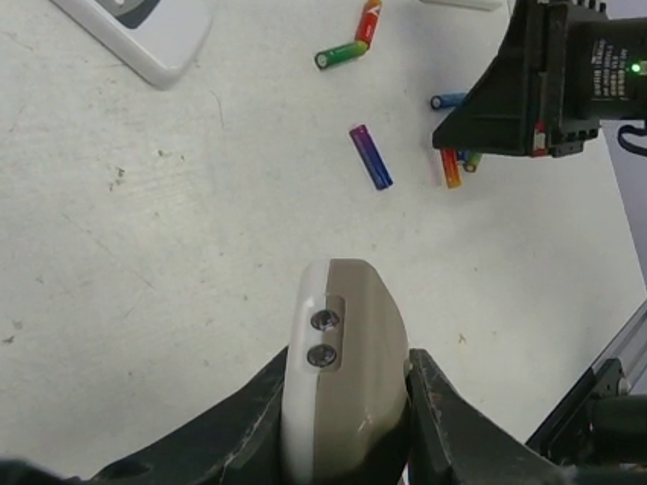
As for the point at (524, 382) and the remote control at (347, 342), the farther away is the point at (524, 382).
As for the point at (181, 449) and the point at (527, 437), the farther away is the point at (527, 437).
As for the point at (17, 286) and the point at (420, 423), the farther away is the point at (17, 286).
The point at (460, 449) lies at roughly 8 centimetres from the camera.
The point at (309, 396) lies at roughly 10 centimetres from the camera.
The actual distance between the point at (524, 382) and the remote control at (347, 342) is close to 41 centimetres.
